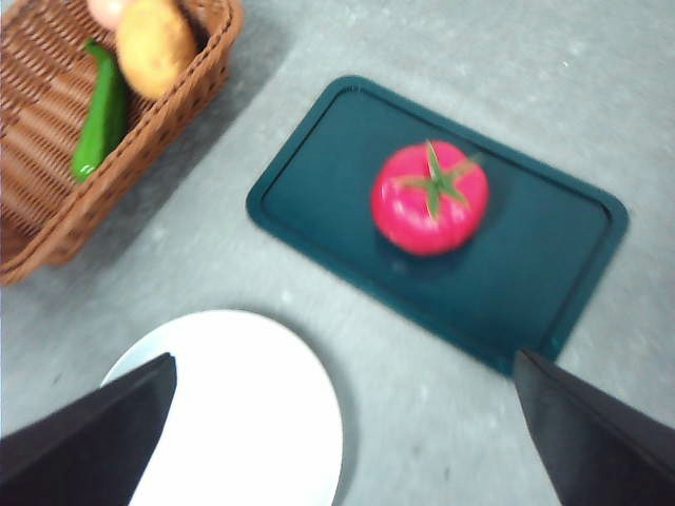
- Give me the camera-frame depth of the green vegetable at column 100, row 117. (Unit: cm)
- 39.0 centimeters.
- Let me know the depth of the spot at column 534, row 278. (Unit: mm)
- The spot at column 534, row 278 sits about 350 millimeters away.
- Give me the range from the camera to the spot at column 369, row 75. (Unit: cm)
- Estimated at 42.2 centimeters.
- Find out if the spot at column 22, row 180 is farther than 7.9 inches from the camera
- yes
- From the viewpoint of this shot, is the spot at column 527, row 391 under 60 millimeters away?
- no
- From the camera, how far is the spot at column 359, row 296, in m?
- Its depth is about 0.364 meters.
